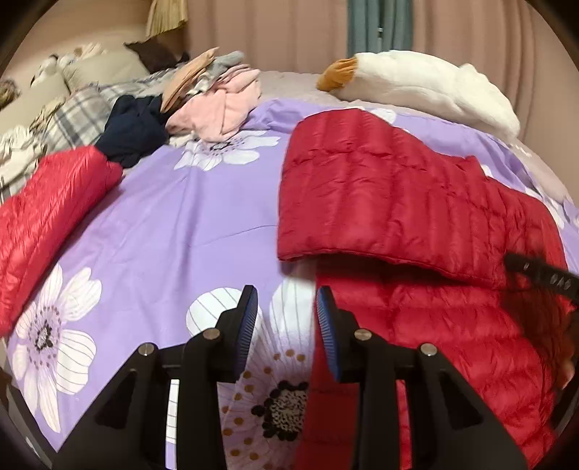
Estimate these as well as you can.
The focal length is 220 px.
- distance camera to the surface at (217, 202): 11.3 inches
- depth to the surface at (176, 126): 18.1 inches
- distance camera to the surface at (221, 398): 4.8 inches
- the surface at (332, 186) depth estimate: 6.1 inches
- which nearer the surface at (295, 410) vs the surface at (230, 166): the surface at (295, 410)
- distance camera to the surface at (171, 253): 8.7 inches
